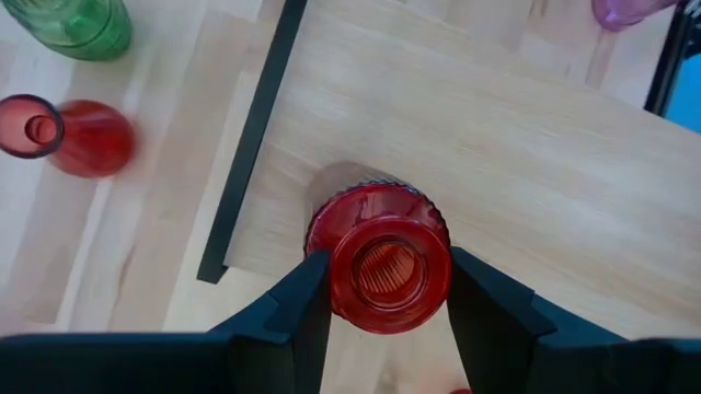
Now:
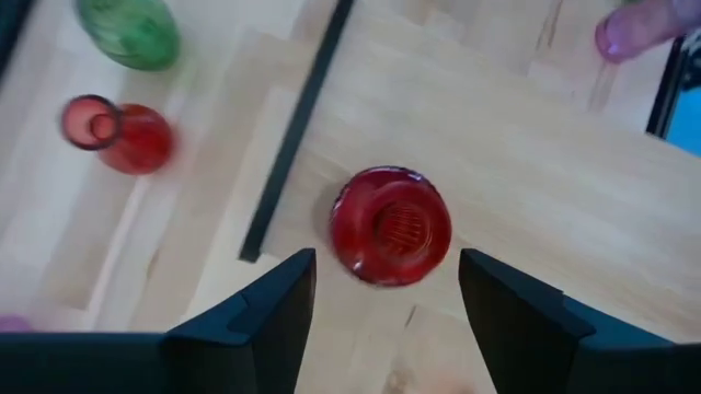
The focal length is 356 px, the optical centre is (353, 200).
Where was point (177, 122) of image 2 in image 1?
[137, 117]
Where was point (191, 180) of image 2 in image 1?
[158, 179]
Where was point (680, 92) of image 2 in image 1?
[683, 60]
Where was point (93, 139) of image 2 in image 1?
[35, 144]
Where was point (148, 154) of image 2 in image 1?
[106, 155]
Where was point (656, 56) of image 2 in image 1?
[657, 22]
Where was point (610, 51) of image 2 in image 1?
[608, 19]
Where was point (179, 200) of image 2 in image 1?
[147, 202]
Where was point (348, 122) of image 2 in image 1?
[317, 114]
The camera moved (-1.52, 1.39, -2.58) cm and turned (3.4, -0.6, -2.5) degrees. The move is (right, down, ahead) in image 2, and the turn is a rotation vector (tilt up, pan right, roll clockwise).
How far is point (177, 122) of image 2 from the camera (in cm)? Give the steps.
Same point in image 1: (137, 117)
Lens distortion: small
Without the rotation = (137, 117) rotated by (-3.4, 0.6, 2.5) degrees = (148, 130)
Disparity in x = 148 − 177 = -29 px
Pixels from centre = 148 − 353 = -205 px
Depth = (focal length × move right − pixels from centre × move ahead) / disparity = (356 × (-1.52) − (-205) × (-2.58)) / (-29) = (-541.12 − 528.9) / (-29) = -1070.02 / (-29) = 36.9 cm
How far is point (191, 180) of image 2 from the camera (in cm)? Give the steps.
Same point in image 1: (158, 179)
Lens distortion: small
Without the rotation = (158, 179) rotated by (-3.4, 0.6, 2.5) degrees = (164, 192)
Disparity in x = 164 − 191 = -27 px
Pixels from centre = 164 − 353 = -189 px
Depth = (focal length × move right − pixels from centre × move ahead) / disparity = (356 × (-1.52) − (-189) × (-2.58)) / (-27) = (-541.12 − 487.62) / (-27) = -1028.74 / (-27) = 38.1 cm
